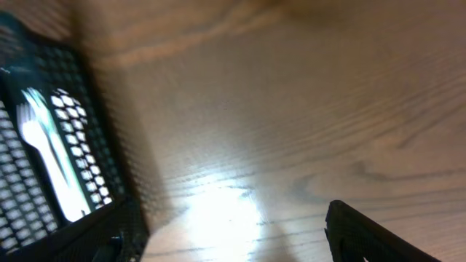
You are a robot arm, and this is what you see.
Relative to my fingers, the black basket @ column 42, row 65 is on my left.
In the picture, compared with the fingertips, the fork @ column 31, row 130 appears higher.
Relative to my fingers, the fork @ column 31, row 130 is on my left.
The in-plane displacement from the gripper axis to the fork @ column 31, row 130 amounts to 24.1cm left and 4.7cm down.
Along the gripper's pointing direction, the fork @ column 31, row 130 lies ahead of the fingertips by 18.2cm.
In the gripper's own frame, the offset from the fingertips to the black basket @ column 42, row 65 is 16.7cm left, 3.8cm up and 13.8cm forward.
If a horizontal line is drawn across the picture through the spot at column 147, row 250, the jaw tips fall above it.
